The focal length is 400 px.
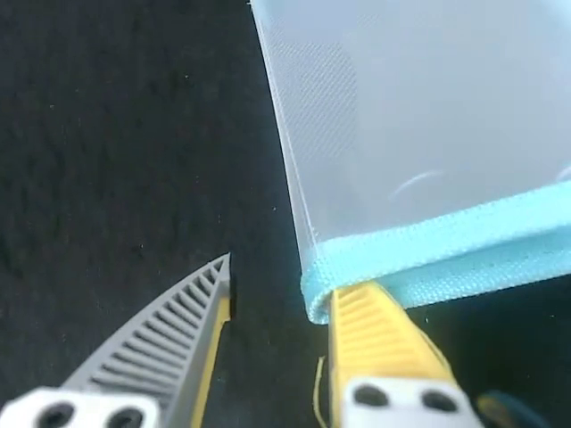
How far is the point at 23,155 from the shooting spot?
10.14 inches

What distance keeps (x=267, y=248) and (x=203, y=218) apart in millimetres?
44

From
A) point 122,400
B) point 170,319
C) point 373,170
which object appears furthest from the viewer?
point 373,170

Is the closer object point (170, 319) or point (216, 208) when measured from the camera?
point (170, 319)

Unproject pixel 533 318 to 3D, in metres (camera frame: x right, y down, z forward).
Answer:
(0.158, 0.067, 0.249)

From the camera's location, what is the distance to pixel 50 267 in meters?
0.263

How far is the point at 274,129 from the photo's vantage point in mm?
250

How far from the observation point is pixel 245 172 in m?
0.252

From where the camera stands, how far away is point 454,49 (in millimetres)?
213

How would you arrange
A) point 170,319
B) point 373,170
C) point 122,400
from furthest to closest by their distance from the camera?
point 373,170, point 170,319, point 122,400

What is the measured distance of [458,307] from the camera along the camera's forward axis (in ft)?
0.817

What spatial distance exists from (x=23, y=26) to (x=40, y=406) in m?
0.261

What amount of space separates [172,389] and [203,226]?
0.593 ft

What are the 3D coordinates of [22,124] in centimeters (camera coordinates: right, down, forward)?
(-15.9, -5.3, 25.6)

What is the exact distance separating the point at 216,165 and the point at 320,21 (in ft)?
0.338

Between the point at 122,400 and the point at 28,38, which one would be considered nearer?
the point at 122,400

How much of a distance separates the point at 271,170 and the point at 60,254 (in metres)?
0.146

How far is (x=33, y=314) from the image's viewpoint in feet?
0.871

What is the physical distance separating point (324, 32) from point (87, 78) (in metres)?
0.146

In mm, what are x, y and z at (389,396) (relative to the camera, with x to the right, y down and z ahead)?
(19, 32, 69)

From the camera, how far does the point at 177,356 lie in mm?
87

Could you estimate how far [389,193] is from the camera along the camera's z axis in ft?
0.666
